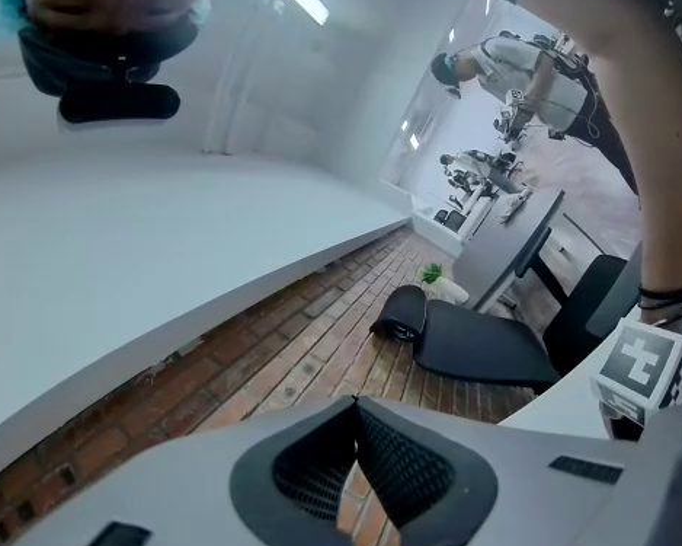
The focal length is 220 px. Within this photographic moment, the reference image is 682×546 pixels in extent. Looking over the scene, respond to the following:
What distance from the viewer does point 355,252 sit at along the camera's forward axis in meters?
1.296

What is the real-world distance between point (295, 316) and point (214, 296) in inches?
11.26

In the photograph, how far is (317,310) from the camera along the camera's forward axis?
731 millimetres

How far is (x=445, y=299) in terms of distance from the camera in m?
1.107

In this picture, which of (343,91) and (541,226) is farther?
(343,91)

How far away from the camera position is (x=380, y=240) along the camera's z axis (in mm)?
1714

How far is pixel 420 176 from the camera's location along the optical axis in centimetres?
433.4

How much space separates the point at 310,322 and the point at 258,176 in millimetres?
1095

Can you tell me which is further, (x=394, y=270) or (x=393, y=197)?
(x=393, y=197)

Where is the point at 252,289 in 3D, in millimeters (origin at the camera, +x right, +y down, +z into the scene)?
(-225, 39, 535)

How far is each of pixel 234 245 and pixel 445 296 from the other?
1031 mm

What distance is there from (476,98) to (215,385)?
566.6 centimetres

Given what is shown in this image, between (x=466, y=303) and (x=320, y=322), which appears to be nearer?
(x=320, y=322)

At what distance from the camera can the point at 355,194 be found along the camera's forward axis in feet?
7.200

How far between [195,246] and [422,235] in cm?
270.0

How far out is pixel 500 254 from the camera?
994 mm

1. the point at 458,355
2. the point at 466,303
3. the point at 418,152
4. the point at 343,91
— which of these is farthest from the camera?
the point at 418,152

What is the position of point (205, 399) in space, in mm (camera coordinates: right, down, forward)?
(-276, 249, 363)

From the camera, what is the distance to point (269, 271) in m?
0.575

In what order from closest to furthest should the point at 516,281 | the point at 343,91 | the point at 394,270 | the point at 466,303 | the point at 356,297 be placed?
the point at 356,297
the point at 466,303
the point at 394,270
the point at 516,281
the point at 343,91

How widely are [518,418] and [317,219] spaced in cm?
107.0

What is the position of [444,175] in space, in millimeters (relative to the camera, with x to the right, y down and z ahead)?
(2129, -2073, 4136)

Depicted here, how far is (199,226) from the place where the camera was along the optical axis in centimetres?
60.8
